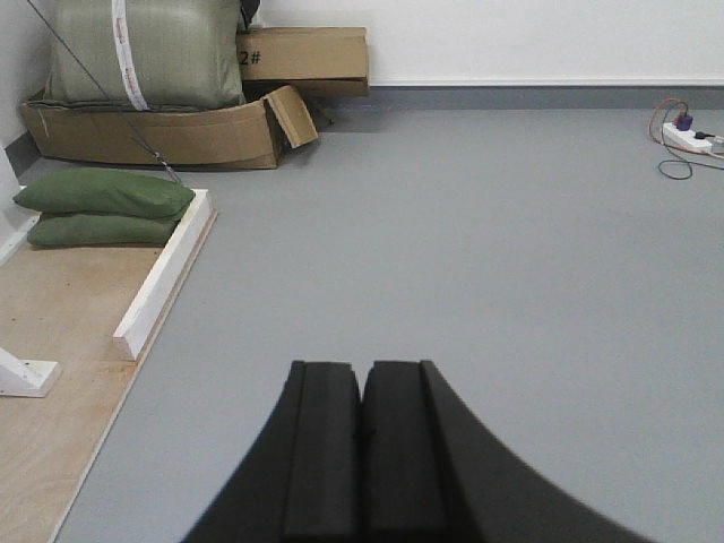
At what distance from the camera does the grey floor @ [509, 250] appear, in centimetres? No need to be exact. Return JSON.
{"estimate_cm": 167}
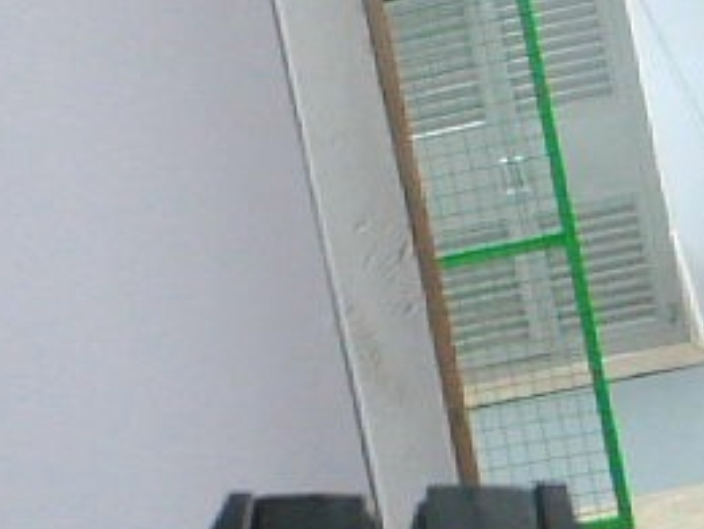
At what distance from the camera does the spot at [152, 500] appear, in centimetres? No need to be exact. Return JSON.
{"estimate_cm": 65}
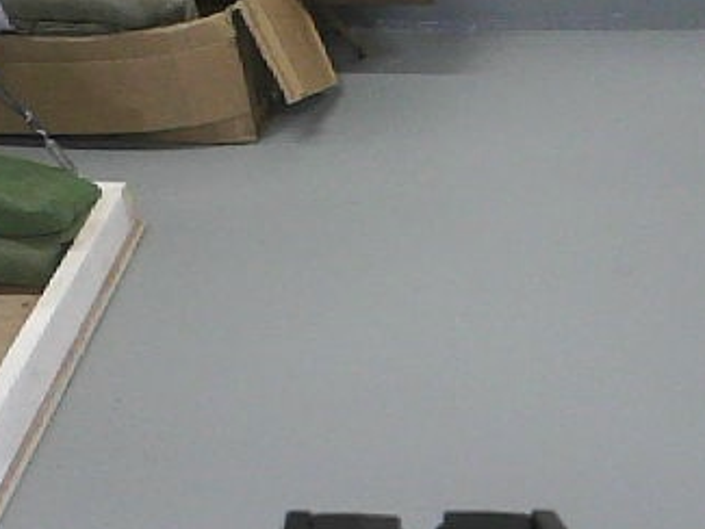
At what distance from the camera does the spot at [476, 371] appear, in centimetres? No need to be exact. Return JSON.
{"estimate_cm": 152}
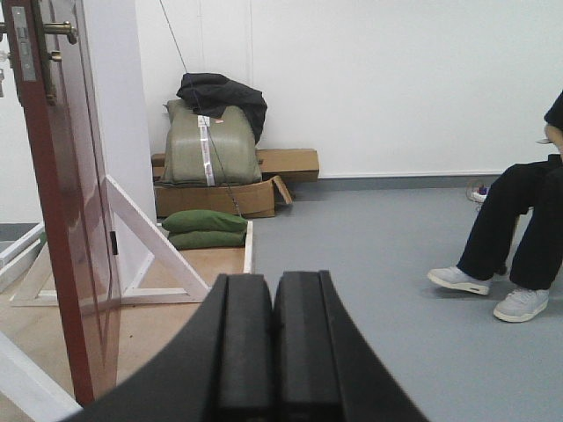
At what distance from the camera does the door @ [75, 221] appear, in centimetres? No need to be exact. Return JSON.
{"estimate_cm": 97}
